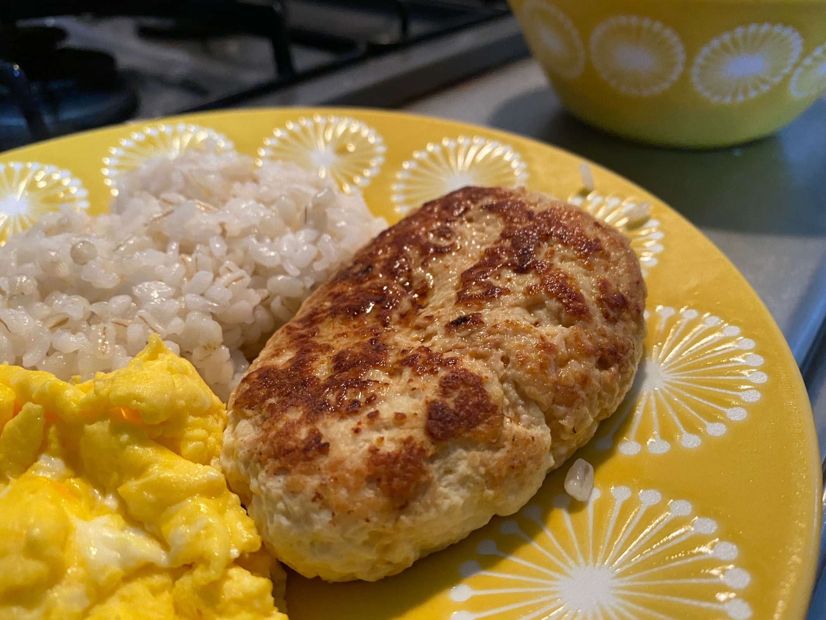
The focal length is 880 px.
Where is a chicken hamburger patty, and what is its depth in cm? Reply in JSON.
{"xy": [436, 382], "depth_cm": 18.3}
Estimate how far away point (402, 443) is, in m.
0.175
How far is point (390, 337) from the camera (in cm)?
19.6
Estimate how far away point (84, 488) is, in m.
0.184
